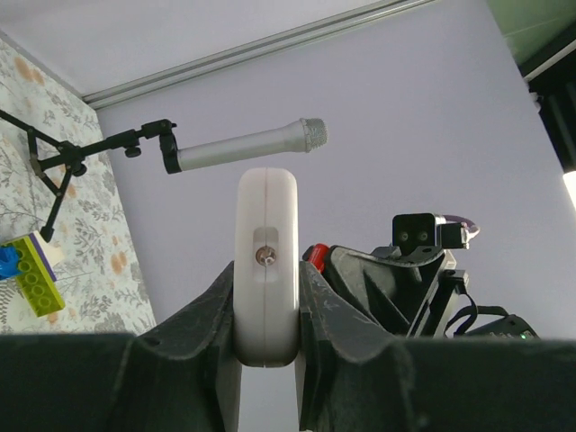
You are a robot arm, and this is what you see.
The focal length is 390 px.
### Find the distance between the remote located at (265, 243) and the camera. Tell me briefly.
Looks like 101 millimeters.

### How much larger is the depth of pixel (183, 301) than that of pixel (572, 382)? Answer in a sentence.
Pixel (183, 301) sits 809 millimeters further back.

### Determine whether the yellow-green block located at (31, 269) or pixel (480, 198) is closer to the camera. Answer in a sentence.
The yellow-green block located at (31, 269) is closer.

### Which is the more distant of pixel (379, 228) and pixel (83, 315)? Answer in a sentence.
Pixel (379, 228) is deeper.

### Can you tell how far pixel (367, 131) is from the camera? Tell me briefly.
Roughly 877 millimeters.

